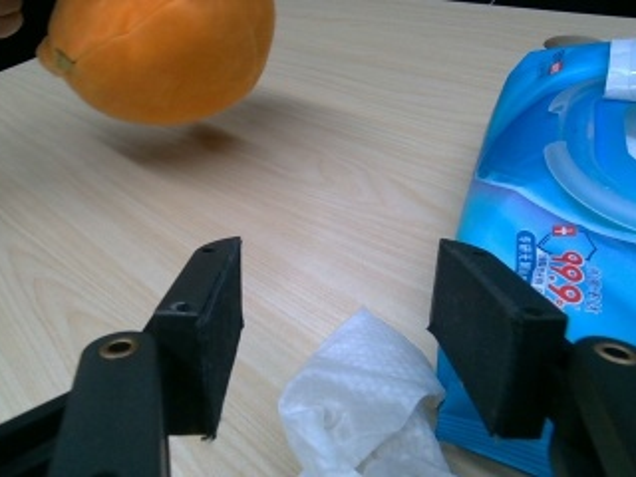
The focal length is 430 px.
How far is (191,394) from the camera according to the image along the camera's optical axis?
7.2 cm

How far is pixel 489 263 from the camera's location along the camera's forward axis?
9.1 centimetres

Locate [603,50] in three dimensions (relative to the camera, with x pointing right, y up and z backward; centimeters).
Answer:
(13.6, 9.0, -21.3)

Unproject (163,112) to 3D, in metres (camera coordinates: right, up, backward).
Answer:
(-0.093, 0.076, -0.256)

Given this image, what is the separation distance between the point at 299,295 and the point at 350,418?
0.084 meters

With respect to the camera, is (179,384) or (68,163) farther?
(68,163)

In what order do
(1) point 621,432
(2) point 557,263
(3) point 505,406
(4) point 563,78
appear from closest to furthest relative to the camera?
(1) point 621,432 → (3) point 505,406 → (2) point 557,263 → (4) point 563,78

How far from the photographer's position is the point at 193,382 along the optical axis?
0.071 m

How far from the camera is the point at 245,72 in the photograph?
256 millimetres

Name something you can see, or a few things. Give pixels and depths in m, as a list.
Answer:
- plush [163, 54]: 0.227 m
- crumpled white wipe [362, 396]: 0.144 m

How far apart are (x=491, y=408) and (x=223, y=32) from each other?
224 millimetres

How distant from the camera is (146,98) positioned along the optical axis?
0.245 metres

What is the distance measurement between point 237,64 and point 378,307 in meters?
0.159

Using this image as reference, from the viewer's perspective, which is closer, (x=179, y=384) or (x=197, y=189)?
(x=179, y=384)

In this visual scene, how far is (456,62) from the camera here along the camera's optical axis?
398mm

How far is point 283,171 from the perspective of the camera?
0.298 meters

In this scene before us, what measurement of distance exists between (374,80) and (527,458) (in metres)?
0.334

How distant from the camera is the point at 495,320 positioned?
78 mm
